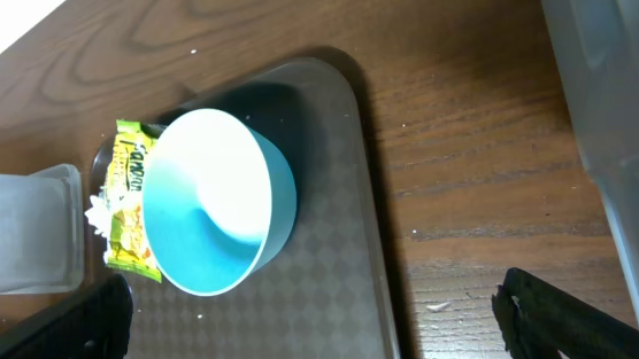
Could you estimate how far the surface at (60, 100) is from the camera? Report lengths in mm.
Its depth is about 442 mm.
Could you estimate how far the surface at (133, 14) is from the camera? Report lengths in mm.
Its depth is about 371 mm.
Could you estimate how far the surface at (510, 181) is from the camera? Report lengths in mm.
Its depth is about 195 mm.
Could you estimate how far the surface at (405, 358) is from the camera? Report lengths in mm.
Its depth is about 218 mm.
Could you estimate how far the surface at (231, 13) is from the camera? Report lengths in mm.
Its depth is about 300 mm.
